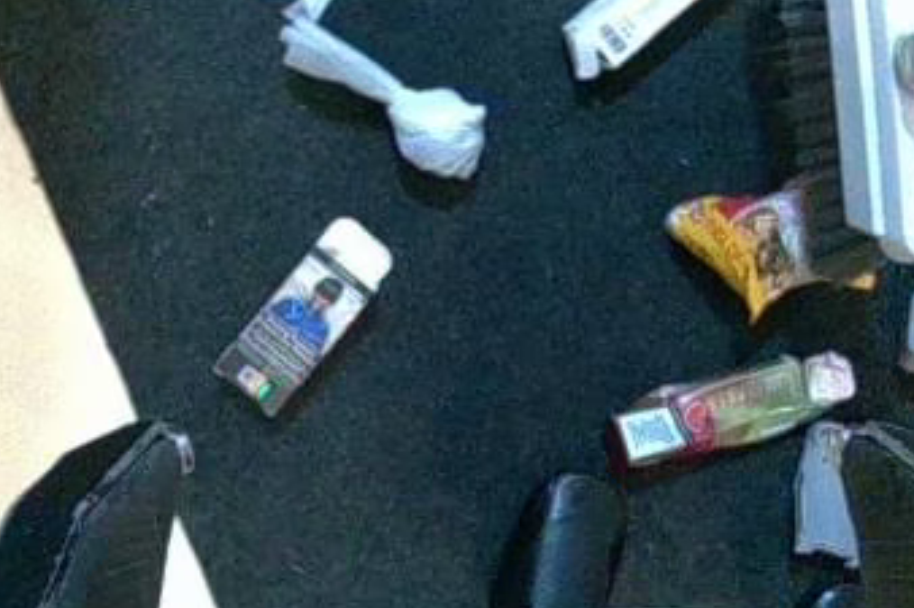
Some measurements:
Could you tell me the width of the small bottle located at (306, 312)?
Around 4.9 cm across.
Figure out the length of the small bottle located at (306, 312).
around 12.5 cm
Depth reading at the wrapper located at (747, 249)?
Roughly 66.0 cm.
